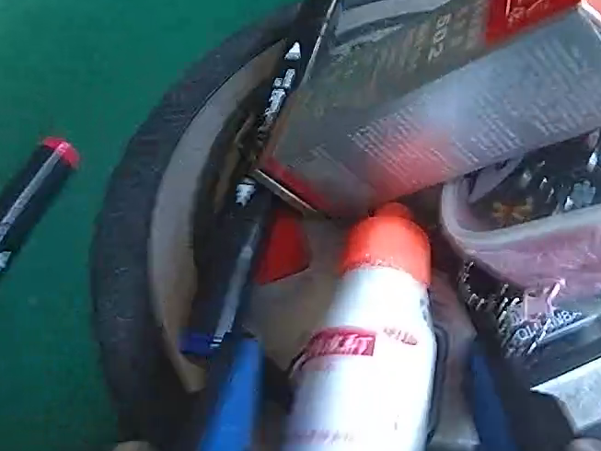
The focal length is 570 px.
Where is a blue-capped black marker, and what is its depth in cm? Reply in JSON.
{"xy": [238, 248], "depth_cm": 14.3}
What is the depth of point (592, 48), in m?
0.09
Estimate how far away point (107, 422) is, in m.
0.13
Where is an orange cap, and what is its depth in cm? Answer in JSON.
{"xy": [387, 245], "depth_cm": 12.9}
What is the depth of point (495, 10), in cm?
10.1
